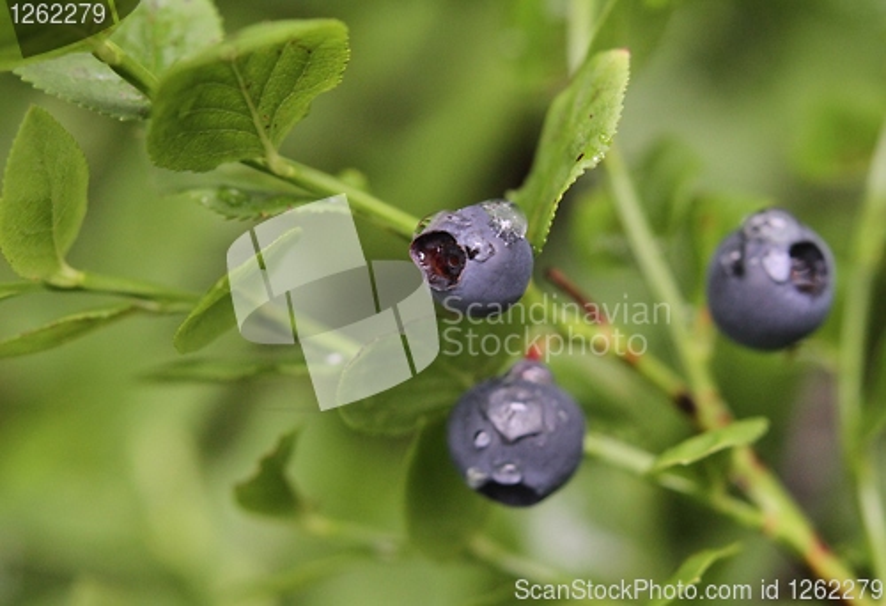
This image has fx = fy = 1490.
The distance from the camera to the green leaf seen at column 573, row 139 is 0.08 metres.
